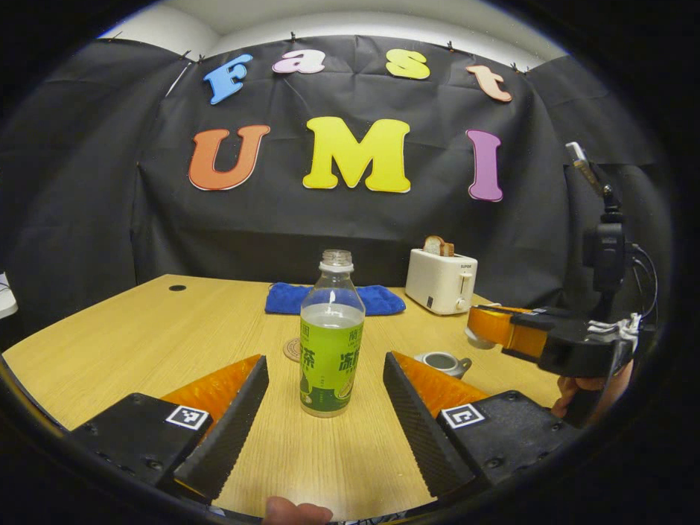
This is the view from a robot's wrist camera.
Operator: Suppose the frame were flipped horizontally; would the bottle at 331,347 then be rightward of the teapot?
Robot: yes
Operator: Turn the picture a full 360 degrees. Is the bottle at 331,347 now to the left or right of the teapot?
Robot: left
